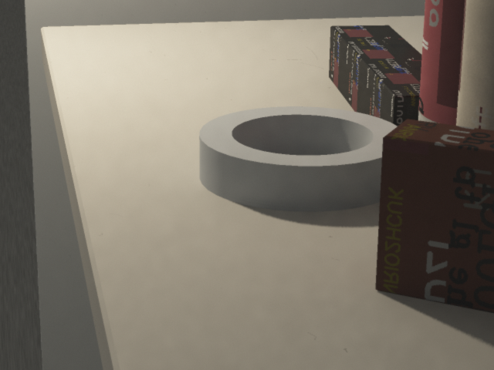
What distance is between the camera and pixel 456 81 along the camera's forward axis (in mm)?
604

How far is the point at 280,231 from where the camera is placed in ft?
1.91

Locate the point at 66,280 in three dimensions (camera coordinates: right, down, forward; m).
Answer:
(-0.175, 0.093, 1.190)

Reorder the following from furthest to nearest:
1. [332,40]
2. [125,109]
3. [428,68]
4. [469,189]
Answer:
[332,40]
[125,109]
[428,68]
[469,189]

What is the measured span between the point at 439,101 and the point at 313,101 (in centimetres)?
20.1

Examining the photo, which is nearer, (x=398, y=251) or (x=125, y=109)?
(x=398, y=251)

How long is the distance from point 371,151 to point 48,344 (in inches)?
26.04

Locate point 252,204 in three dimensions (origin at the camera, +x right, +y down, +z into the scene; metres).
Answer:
(0.003, 0.010, 0.616)

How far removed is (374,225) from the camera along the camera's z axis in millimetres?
593

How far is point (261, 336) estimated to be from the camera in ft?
1.56

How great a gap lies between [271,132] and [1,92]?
2821mm

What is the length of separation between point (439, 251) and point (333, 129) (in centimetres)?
19.8

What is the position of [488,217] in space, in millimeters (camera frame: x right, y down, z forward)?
(96, 13, 487)

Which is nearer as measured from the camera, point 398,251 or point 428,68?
point 398,251

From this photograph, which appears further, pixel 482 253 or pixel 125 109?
pixel 125 109

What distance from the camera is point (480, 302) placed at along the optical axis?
49.9 cm

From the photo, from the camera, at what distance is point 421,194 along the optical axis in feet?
1.63

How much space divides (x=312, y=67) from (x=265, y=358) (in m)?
0.47

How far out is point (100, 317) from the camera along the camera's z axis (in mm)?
506

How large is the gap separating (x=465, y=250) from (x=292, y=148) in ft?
0.71

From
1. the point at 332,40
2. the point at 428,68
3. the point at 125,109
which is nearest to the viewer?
the point at 428,68

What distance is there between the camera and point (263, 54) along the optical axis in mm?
938

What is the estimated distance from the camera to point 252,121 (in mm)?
680
